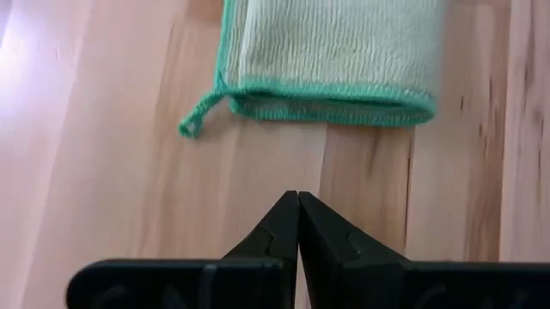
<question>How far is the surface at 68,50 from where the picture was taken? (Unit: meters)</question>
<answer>0.138m.</answer>
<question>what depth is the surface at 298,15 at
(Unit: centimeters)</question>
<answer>11.3cm.</answer>
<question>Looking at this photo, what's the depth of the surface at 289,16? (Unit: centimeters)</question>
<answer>11.3cm.</answer>
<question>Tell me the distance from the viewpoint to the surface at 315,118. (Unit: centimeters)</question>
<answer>12.9cm.</answer>
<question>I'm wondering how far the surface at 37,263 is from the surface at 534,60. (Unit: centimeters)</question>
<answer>25.5cm.</answer>
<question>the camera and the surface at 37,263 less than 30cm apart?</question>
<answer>Yes.</answer>
